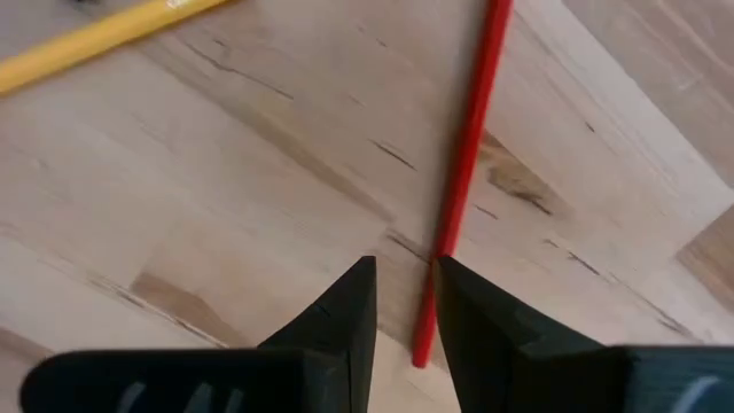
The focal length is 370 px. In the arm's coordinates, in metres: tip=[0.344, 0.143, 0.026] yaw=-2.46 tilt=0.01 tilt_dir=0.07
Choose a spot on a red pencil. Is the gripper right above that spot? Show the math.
Red pencil: at (444, 241)
Going straight down, the gripper lands at: (402, 226)
Error right in the picture ≈ 0.016 m
Error up in the picture ≈ -0.007 m
Picture right, in the arm's axes = (cos(yaw), sin(yaw)) = (cos(-2.46), sin(-2.46)) = (-0.777, -0.630)
Picture up, in the arm's axes = (-sin(yaw), cos(yaw)) = (0.630, -0.777)
Move = error right * picture right + error up * picture up = 0.016 * (-0.777, -0.630) + (-0.007) * (0.630, -0.777) = (-0.017, -0.005) m
Target = tip + move = (0.344, 0.143) + (-0.017, -0.005) = (0.327, 0.138) m
Distance to move = sqrt((-0.017)^2 + (-0.005)^2) = 0.018 m
Lined up (within 0.02 m)? 0.018 < 0.02, so yes
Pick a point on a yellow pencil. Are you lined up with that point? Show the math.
Yellow pencil: at (135, 22)
Going straight down, the gripper lands at: (402, 226)
Error right in the picture ≈ -0.082 m
Error up in the picture ≈ 0.068 m
Picture right, in the arm's axes = (cos(yaw), sin(yaw)) = (cos(-2.46), sin(-2.46)) = (-0.777, -0.630)
Picture up, in the arm's axes = (-sin(yaw), cos(yaw)) = (0.630, -0.777)
Move = error right * picture right + error up * picture up = -0.082 * (-0.777, -0.630) + 0.068 * (0.630, -0.777) = (0.107, -0.001) m
Target = tip + move = (0.344, 0.143) + (0.107, -0.001) = (0.451, 0.142) m
Distance to move = sqrt(0.107^2 + (-0.001)^2) = 0.107 m
Lined up (within 0.02 m)? 0.107 >= 0.02, so no
